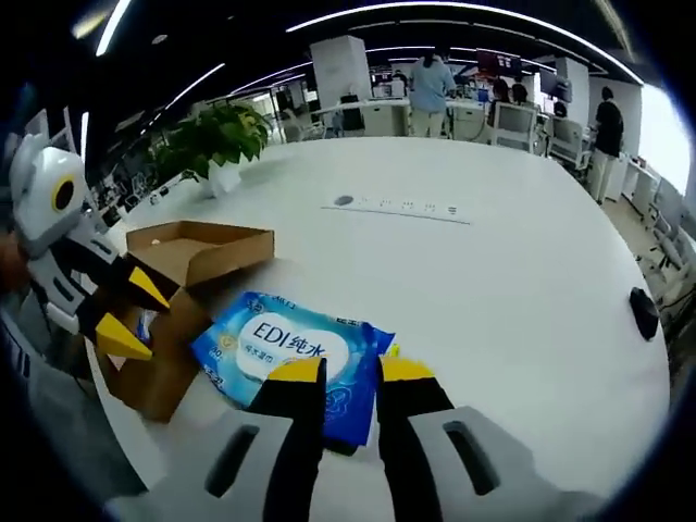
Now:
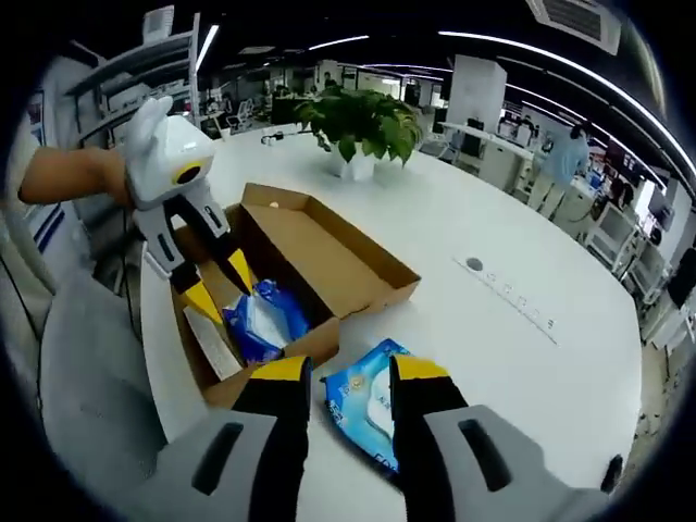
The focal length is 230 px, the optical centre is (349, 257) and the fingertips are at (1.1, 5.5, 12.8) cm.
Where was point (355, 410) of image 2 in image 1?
[232, 369]
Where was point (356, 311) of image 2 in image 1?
[205, 281]
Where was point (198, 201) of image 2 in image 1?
[84, 238]
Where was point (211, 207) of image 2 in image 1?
[97, 239]
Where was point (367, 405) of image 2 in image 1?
[235, 357]
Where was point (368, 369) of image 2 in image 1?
[232, 325]
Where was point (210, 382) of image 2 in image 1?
[134, 394]
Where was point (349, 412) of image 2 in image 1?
[227, 373]
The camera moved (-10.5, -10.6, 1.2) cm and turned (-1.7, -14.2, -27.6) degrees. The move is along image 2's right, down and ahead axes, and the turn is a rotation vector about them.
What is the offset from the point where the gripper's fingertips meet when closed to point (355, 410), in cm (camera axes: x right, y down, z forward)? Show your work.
Same point in image 1: (232, 369)
Lens distortion: too large to triangulate
Estimated depth ≈ 18.8 cm
Right of the camera ≈ 0.6 cm
Down from the camera ≈ 15.0 cm
Offset = (right, down, depth) - fingertips = (0.6, 15.0, 18.8) - (1.1, 5.5, 12.8) = (-0.5, 9.5, 6.0) cm
Would closing now pinch that exact spot? no
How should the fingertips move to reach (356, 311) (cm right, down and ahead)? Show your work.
Same point in image 1: (205, 281)
Lens distortion: too large to triangulate
Estimated depth ≈ 23.1 cm
Right of the camera ≈ 0.7 cm
Down from the camera ≈ 5.6 cm
Offset = (right, down, depth) - fingertips = (0.7, 5.6, 23.1) - (1.1, 5.5, 12.8) = (-0.4, 0.1, 10.3) cm
Would closing now pinch that exact spot? no
